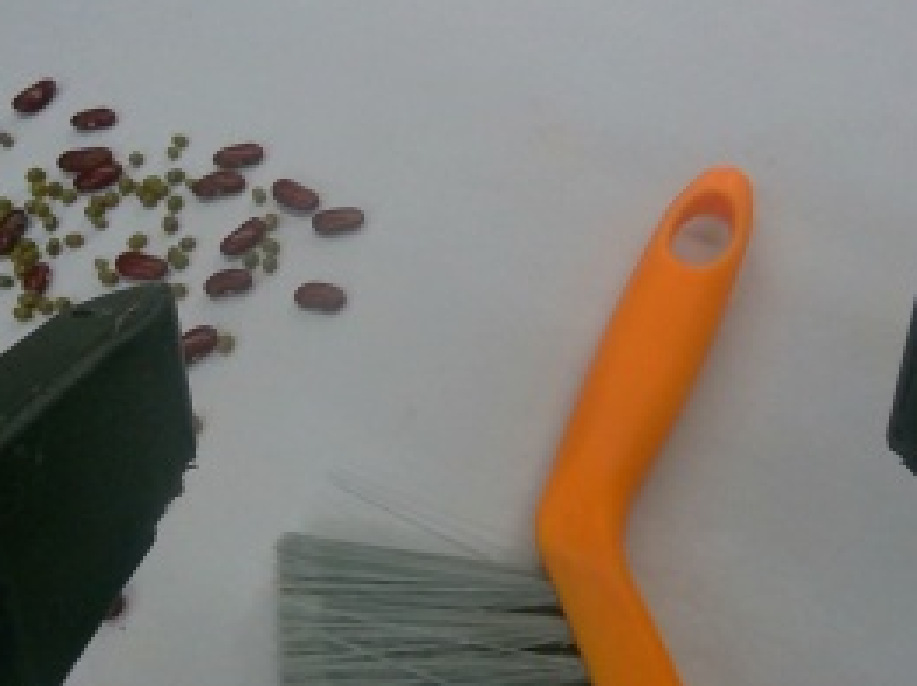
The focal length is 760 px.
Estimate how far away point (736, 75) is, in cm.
24.0
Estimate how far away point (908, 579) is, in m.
0.162
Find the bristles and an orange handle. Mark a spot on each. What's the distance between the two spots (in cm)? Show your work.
Bristles: pixel (421, 649), depth ≈ 16.7 cm
Orange handle: pixel (638, 407), depth ≈ 17.7 cm
Gap in the image plane ≈ 7.2 cm
Depth gap = 17.7 - 16.7 = 1.0 cm
Distance = √(gap in the image plane² + depth gap²) = √(7.2² + 1.0²) = 7.3 cm
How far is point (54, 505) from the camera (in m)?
0.066
